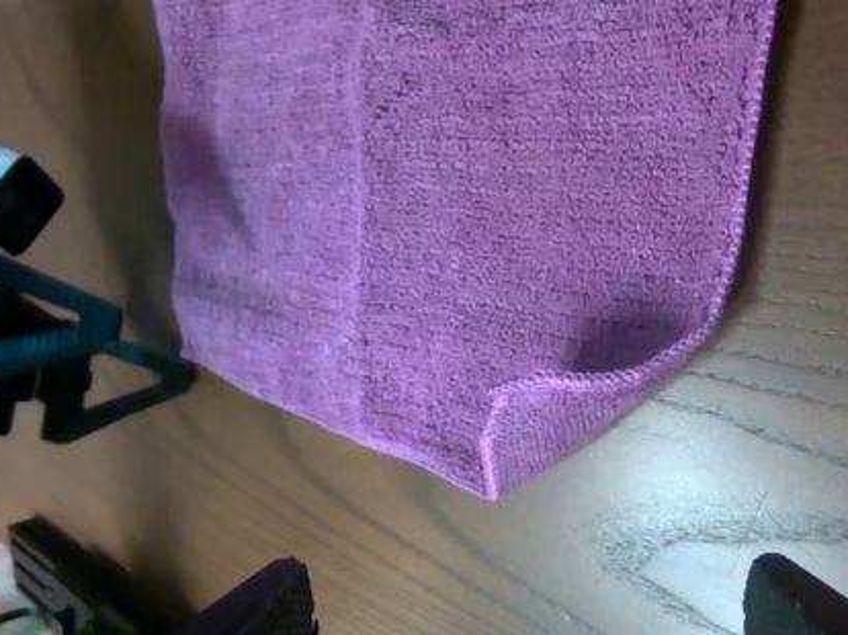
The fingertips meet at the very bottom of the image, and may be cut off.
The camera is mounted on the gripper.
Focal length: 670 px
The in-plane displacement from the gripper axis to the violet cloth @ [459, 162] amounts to 2.2 cm left and 4.0 cm up.
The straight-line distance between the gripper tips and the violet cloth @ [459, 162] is 17.2 cm.
